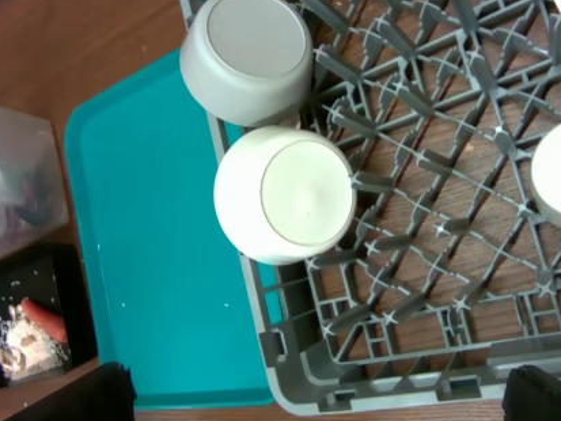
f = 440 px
Q: Is the target, the small white cup at (284, 194), left or right of where the fingers are?
A: Left!
Q: Along the gripper's axis, how far is the small white cup at (284, 194) ahead of the jaws?
A: 238 millimeters or so.
